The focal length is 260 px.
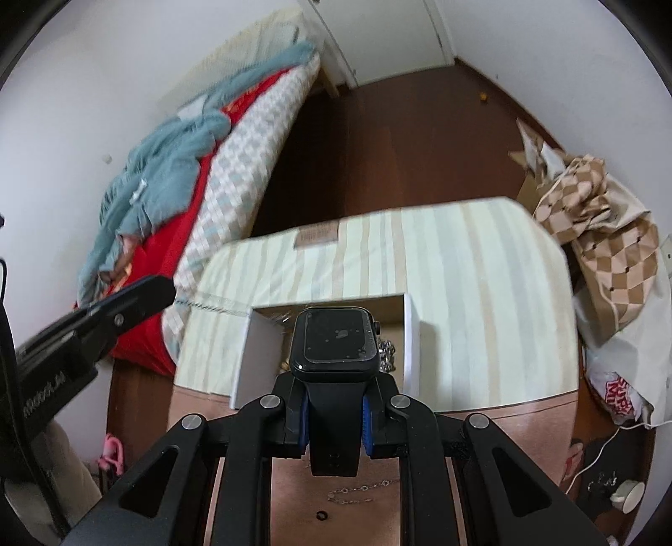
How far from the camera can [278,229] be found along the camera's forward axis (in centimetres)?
117.1

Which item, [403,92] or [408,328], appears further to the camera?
[403,92]

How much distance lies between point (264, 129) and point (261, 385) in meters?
0.811

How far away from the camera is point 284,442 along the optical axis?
2.64 inches

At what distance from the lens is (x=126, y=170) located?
101.9 cm

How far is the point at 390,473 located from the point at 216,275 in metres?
0.433

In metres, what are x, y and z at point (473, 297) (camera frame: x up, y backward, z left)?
(-0.014, -0.252, -0.152)

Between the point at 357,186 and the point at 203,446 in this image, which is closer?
the point at 203,446

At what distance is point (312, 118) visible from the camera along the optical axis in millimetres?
1653

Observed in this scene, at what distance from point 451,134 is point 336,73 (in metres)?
1.286

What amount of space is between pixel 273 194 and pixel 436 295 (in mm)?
1254

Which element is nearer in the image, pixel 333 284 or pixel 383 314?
pixel 383 314

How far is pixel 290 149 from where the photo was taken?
1.515 m

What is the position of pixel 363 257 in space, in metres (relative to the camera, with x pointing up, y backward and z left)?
(0.036, -0.339, -0.039)

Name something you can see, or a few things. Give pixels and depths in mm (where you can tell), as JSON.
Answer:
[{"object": "checked brown bag", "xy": [605, 235]}, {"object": "thin chain", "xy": [361, 489]}, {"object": "box", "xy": [412, 336], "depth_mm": 202}, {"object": "small dark ring", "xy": [322, 515]}, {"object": "silver chain bracelet", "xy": [386, 355]}, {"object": "black smartwatch", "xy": [334, 340], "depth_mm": 97}]

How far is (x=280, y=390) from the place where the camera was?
0.295 feet

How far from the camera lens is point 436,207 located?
0.322m

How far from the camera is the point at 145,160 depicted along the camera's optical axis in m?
0.799
